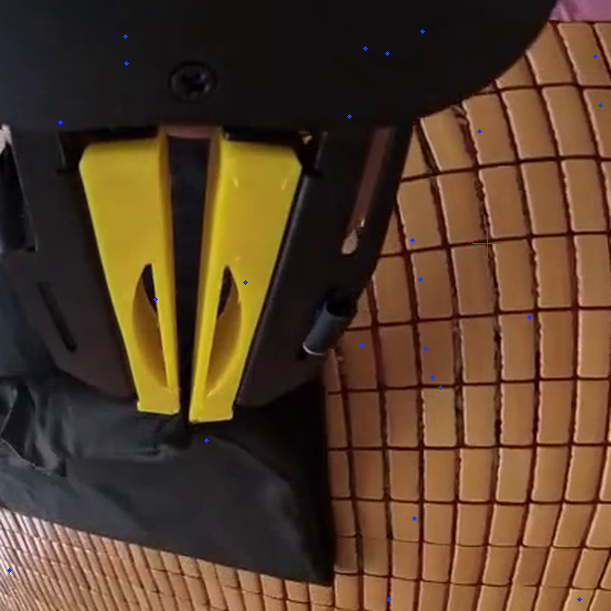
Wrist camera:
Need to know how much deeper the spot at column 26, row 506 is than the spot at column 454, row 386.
About 172 millimeters.

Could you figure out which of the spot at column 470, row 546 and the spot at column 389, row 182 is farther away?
The spot at column 470, row 546.

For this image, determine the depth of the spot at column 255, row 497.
About 314 millimeters.

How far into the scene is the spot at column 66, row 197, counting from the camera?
About 64 millimeters.

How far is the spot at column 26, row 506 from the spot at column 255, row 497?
About 377 millimeters.

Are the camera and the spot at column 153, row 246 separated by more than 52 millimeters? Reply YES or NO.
YES.

